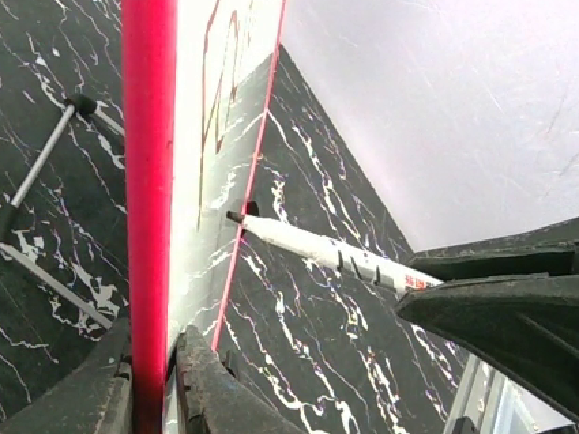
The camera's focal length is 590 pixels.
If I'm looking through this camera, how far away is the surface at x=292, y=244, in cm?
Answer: about 20.8 centimetres
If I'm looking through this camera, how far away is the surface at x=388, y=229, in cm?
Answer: about 74.2 centimetres
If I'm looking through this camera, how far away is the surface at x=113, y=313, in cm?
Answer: about 32.6 centimetres
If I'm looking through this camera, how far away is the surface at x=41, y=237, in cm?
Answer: about 30.9 centimetres
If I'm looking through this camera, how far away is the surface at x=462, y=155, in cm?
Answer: about 74.8 centimetres
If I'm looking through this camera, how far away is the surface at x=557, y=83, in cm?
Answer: about 70.1 centimetres
